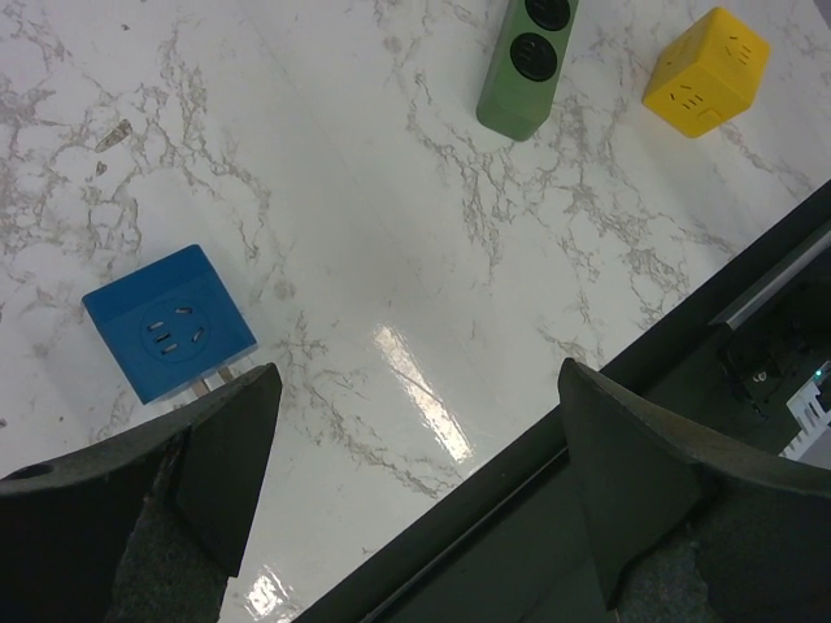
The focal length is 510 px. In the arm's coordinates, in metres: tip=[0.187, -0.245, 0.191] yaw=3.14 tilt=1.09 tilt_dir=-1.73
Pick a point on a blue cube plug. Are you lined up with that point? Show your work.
Blue cube plug: at (169, 321)
Where the gripper would land if lowered vertically: (338, 394)
Error right in the image ~ -0.089 m
Error up in the image ~ 0.032 m
Image right, in the arm's axes = (cos(yaw), sin(yaw)) = (cos(3.14), sin(3.14)) = (-1.000, 0.002)
Image up, in the arm's axes = (-sin(yaw), cos(yaw)) = (-0.002, -1.000)
Move = error right * image right + error up * image up = -0.089 * (-1.000, 0.002) + 0.032 * (-0.002, -1.000) = (0.089, -0.032) m
Target = tip + move = (0.187, -0.245) + (0.089, -0.032) = (0.276, -0.277) m
Distance to move = sqrt(0.089**2 + (-0.032)**2) = 0.095 m
Lined up (within 0.02 m)? 0.095 >= 0.02, so no
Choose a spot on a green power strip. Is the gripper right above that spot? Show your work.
Green power strip: at (523, 74)
Where the gripper would land if lowered vertically: (338, 394)
Error right in the image ~ 0.119 m
Error up in the image ~ 0.220 m
Image right, in the arm's axes = (cos(yaw), sin(yaw)) = (cos(3.14), sin(3.14)) = (-1.000, 0.002)
Image up, in the arm's axes = (-sin(yaw), cos(yaw)) = (-0.002, -1.000)
Move = error right * image right + error up * image up = 0.119 * (-1.000, 0.002) + 0.220 * (-0.002, -1.000) = (-0.119, -0.220) m
Target = tip + move = (0.187, -0.245) + (-0.119, -0.220) = (0.068, -0.465) m
Distance to move = sqrt((-0.119)**2 + (-0.220)**2) = 0.250 m
Lined up (within 0.02 m)? 0.250 >= 0.02, so no
